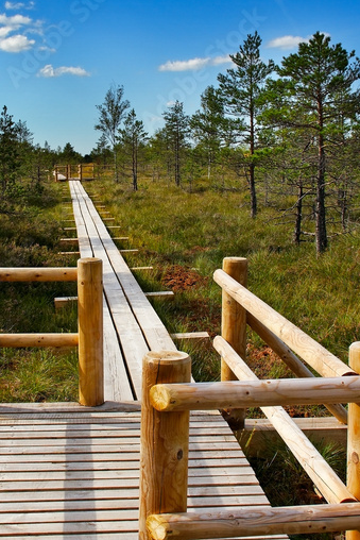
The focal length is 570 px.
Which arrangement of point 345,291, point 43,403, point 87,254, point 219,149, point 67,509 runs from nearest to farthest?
point 67,509 < point 43,403 < point 345,291 < point 87,254 < point 219,149

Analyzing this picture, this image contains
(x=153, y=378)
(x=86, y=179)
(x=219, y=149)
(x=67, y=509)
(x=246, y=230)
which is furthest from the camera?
(x=86, y=179)

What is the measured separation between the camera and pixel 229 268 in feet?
15.9

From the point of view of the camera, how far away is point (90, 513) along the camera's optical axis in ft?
11.2

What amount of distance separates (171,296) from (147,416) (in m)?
6.92

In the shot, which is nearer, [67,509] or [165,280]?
[67,509]

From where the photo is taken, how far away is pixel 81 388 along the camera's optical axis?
4.91 m

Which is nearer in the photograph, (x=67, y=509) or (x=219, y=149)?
(x=67, y=509)

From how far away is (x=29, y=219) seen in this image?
16.6 meters

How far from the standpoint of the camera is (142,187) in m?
32.7

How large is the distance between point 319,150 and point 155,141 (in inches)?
942

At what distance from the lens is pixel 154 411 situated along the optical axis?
229 cm

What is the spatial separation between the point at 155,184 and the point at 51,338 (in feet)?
104

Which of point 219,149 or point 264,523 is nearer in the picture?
point 264,523

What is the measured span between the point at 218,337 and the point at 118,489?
1655 millimetres

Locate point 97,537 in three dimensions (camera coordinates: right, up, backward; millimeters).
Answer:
(-469, -1487, -3216)

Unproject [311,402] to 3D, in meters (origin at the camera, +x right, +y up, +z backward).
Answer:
(0.52, -0.53, -2.39)

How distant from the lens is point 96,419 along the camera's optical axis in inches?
185

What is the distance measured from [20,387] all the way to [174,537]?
13.1 feet

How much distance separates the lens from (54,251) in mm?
13111

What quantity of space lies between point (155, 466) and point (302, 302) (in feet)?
22.9

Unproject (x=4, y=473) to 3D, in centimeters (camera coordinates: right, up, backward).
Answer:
(-118, -137, -380)

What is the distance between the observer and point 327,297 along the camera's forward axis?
9.52 m
